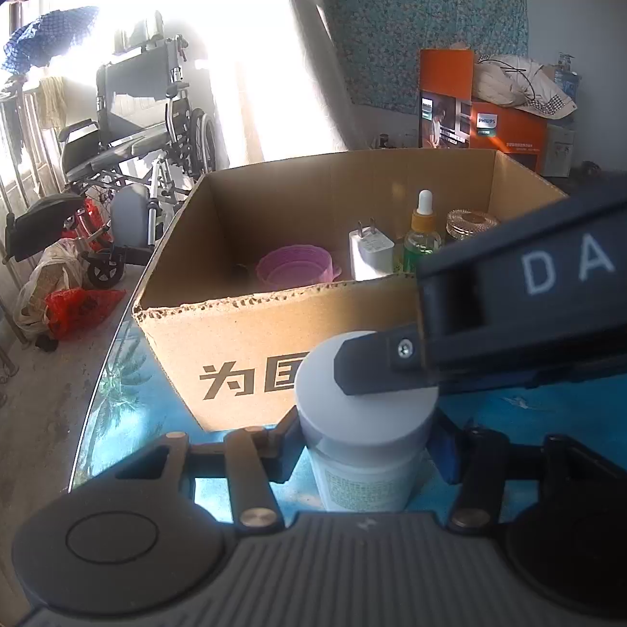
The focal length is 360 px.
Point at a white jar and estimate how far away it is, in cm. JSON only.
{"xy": [366, 442], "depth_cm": 10.9}
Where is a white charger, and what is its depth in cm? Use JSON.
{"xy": [371, 251], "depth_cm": 31.2}
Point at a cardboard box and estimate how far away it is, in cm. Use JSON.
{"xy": [468, 123], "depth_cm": 122.2}
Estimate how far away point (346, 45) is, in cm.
146.1
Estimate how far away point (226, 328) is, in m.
0.169
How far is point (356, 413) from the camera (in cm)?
11.7
